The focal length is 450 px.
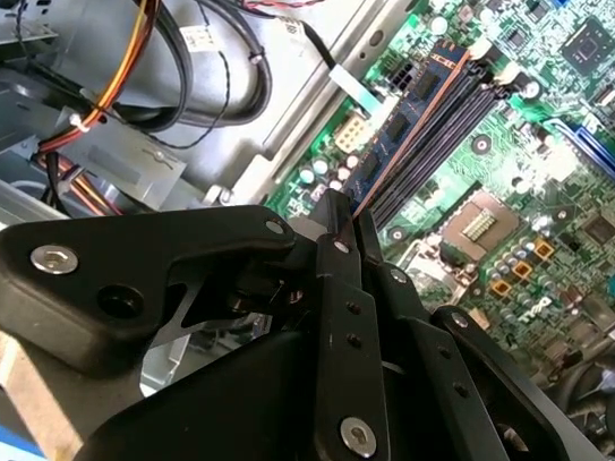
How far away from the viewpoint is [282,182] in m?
0.28

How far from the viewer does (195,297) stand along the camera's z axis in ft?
0.32

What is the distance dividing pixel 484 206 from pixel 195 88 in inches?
7.47

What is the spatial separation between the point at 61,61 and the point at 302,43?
0.450 ft

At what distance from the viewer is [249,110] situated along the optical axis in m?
0.27

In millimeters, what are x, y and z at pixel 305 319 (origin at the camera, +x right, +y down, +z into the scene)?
(0, 19, 97)

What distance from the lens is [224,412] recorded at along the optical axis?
0.07m

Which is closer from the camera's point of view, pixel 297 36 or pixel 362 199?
pixel 362 199

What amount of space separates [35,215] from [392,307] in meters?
0.15

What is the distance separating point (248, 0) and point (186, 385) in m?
0.22

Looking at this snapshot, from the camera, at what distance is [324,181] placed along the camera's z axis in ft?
0.89

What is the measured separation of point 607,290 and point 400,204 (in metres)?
0.17

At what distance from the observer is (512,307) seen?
1.038ft

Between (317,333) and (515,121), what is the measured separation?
225 millimetres

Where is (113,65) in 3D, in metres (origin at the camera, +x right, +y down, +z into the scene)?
(-0.109, -0.093, 0.255)

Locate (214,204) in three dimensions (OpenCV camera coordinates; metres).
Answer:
(-0.057, -0.016, 0.278)

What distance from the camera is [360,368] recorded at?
7.5 centimetres

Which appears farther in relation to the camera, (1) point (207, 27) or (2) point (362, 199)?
(1) point (207, 27)

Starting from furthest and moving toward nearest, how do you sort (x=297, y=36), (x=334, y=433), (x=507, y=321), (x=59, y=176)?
(x=507, y=321), (x=297, y=36), (x=59, y=176), (x=334, y=433)

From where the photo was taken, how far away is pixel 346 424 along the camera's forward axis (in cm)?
6.3

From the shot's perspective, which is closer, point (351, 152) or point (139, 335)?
point (139, 335)

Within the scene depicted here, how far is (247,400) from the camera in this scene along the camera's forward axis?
2.71 inches

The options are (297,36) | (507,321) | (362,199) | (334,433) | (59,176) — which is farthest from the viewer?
(507,321)
